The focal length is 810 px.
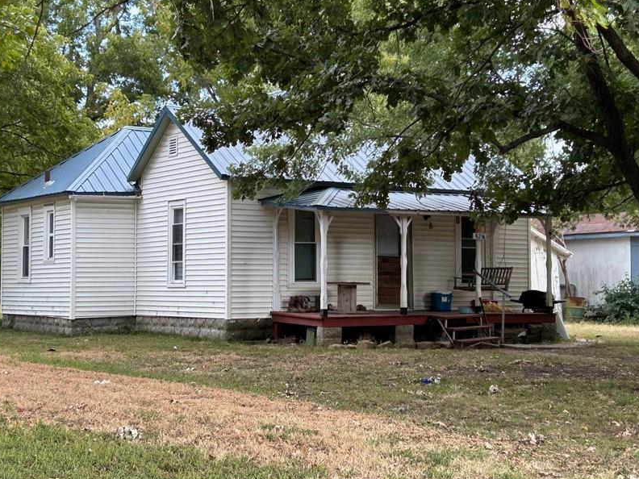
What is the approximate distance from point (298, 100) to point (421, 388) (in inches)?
163

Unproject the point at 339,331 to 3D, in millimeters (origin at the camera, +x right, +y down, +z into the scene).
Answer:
(402, 1881, 16613)

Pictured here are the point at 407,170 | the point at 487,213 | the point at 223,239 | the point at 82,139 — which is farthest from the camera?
the point at 82,139

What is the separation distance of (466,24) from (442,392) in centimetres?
493

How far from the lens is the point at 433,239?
63.3ft

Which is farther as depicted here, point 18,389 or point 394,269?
point 394,269

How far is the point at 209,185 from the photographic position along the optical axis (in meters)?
17.9

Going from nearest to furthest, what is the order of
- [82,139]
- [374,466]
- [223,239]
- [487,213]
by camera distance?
[374,466], [487,213], [223,239], [82,139]

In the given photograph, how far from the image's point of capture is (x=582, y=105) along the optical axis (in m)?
11.0

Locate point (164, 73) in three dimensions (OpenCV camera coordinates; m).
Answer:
(-7.20, -7.73, 37.53)

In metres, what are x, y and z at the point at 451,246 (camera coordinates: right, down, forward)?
(3.17, 0.16, 19.53)

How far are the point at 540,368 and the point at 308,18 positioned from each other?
6771 mm

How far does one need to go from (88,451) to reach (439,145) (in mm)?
6376

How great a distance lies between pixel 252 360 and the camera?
45.6ft

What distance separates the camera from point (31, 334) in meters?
19.8

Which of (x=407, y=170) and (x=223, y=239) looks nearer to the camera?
(x=407, y=170)

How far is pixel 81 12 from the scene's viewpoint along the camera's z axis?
1333 inches

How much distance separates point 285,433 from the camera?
723cm

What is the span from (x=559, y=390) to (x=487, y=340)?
653cm

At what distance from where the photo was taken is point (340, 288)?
675 inches

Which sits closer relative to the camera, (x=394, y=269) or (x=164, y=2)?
(x=164, y=2)

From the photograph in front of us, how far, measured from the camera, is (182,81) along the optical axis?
107 feet

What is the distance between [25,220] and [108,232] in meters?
3.62
